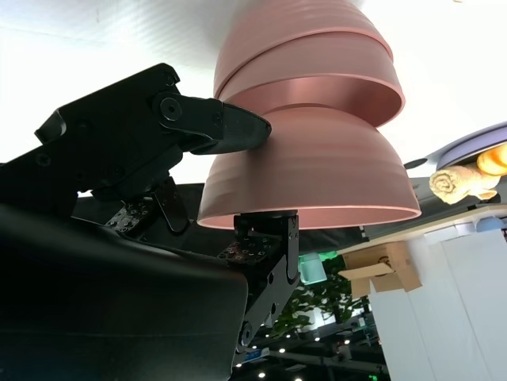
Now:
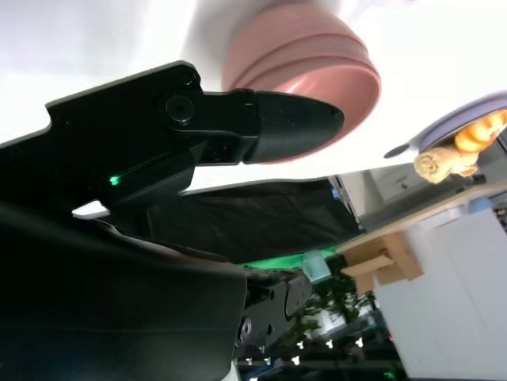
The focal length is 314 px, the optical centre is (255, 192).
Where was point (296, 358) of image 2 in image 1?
[284, 349]
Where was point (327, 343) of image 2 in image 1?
[316, 339]
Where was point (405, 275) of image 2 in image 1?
[403, 285]
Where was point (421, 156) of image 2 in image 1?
[439, 174]
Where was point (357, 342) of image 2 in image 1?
[346, 342]
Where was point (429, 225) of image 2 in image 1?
[434, 238]
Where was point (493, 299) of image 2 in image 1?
[489, 321]
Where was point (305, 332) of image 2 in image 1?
[295, 326]
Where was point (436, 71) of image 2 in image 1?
[471, 85]
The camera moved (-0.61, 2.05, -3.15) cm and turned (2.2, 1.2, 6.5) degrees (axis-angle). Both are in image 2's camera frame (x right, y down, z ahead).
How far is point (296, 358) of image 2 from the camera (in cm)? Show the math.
In image 1: (284, 349)
Lens distortion: small
Without the rotation = (284, 349) rotated by (-2.2, -1.2, -6.5) degrees = (296, 360)
Parallax in y = 360 − 358 = 2 px, too small to triangulate
Estimated depth ≈ 519.0 cm
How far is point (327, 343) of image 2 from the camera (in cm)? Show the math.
In image 1: (316, 339)
Lens distortion: small
Without the rotation = (316, 339) rotated by (-2.2, -1.2, -6.5) degrees = (327, 346)
Parallax in y = 346 − 343 = 3 px, too small to triangulate
Estimated depth ≈ 483.2 cm
